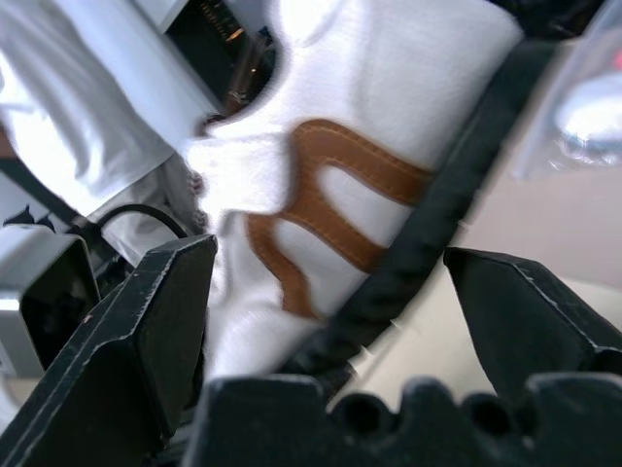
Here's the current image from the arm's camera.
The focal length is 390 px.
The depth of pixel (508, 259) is 8cm.
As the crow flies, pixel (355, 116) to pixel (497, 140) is 3cm.
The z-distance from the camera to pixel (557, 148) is 34cm.
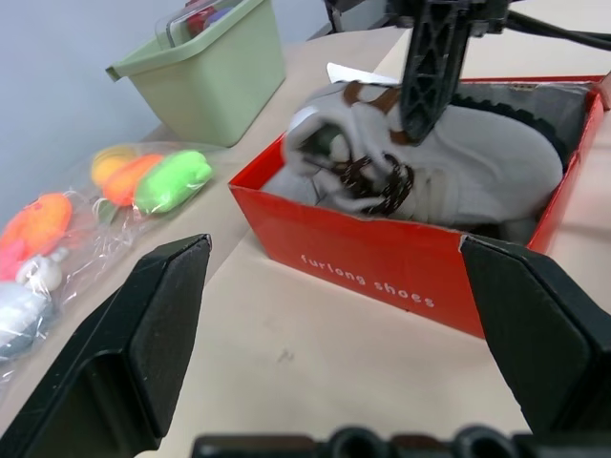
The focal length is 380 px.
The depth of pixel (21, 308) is 33cm.
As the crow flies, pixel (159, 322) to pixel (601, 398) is 8cm.
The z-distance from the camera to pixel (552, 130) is 19cm.
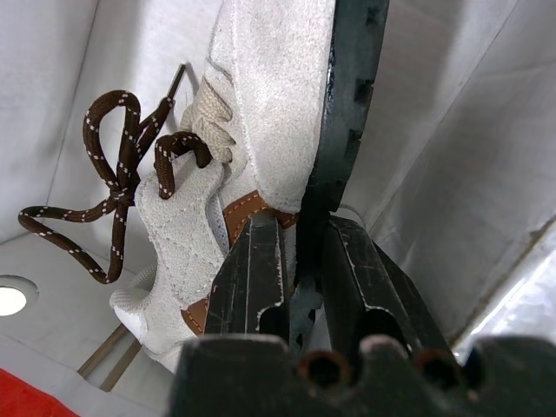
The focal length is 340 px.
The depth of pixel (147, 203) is 12cm.
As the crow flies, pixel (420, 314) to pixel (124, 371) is 16cm.
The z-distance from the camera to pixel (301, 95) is 8cm.
